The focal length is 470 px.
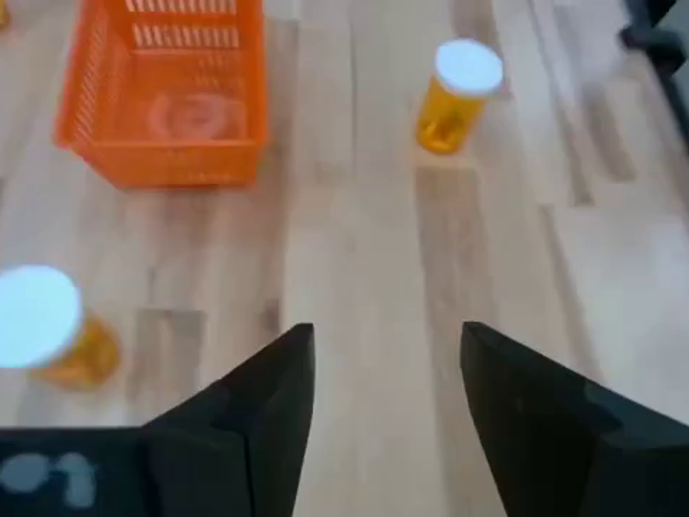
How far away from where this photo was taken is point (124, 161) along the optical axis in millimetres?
261

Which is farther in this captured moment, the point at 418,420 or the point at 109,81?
the point at 109,81

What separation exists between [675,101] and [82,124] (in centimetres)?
46.2

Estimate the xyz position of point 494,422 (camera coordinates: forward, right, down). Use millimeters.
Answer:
(86, 28, 31)

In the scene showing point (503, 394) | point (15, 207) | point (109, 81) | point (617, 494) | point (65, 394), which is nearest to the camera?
point (617, 494)

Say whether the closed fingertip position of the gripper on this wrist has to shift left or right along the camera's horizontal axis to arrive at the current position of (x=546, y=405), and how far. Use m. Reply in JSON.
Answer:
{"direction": "right", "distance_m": 0.018}

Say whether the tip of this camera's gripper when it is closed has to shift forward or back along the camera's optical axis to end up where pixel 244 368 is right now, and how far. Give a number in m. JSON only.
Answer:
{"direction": "back", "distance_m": 0.029}

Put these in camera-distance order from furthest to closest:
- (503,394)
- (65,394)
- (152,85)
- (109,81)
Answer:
(152,85)
(109,81)
(65,394)
(503,394)

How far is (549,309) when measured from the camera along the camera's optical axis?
0.29m

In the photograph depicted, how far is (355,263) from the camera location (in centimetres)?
29.4

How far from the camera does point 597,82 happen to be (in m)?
0.40

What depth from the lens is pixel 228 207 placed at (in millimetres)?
302

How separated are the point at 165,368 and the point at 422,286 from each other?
0.16m

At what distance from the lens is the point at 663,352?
0.952ft

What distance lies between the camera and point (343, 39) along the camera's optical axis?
0.39 metres

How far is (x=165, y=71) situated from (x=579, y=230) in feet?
1.06

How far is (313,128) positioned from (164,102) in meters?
0.11

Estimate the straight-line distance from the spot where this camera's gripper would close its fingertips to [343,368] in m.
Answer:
0.16

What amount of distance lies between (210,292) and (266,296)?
33mm

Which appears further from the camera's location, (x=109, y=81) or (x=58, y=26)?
(x=58, y=26)

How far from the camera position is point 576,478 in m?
0.06

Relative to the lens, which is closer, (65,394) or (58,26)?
(65,394)

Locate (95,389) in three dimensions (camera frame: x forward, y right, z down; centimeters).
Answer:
(24.3, -13.1, 6.9)

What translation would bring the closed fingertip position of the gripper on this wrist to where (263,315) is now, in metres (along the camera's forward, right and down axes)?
(0.163, -0.059, 0.013)

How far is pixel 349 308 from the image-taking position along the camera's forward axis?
280mm

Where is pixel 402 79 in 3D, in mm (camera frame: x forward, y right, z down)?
(373, 47, -143)

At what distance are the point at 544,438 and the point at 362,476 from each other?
193 millimetres
